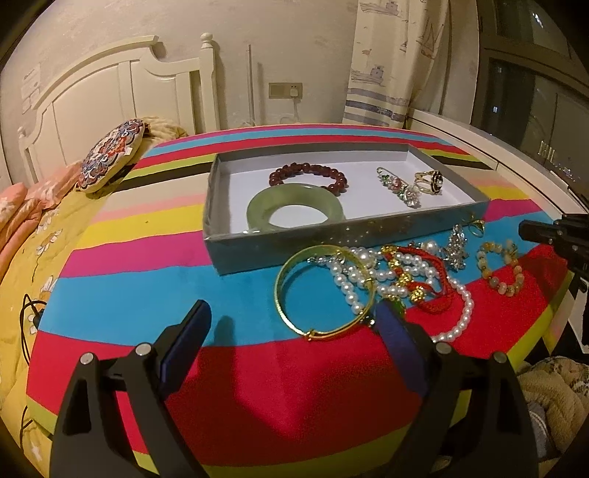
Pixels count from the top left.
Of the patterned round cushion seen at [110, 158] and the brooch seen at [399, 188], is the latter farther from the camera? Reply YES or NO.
NO.
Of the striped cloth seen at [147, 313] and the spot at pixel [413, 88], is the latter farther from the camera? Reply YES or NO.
YES.
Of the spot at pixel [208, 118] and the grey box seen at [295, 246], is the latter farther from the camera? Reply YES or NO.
NO.
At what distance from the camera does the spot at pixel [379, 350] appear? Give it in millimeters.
111 mm.
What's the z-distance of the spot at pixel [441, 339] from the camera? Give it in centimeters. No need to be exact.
11 cm.
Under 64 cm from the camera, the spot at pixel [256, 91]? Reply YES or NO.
NO.
